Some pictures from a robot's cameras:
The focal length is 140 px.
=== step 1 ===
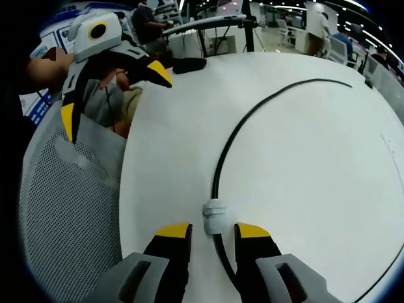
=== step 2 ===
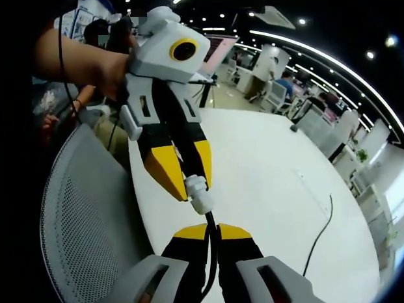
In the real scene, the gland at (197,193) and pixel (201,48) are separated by 5.5 inches, point to point.
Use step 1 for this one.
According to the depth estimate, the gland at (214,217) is 4.7 inches from the camera.
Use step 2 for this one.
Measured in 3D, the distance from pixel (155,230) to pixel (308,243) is 17.0 inches.
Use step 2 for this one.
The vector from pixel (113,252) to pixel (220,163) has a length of 14.2 inches.
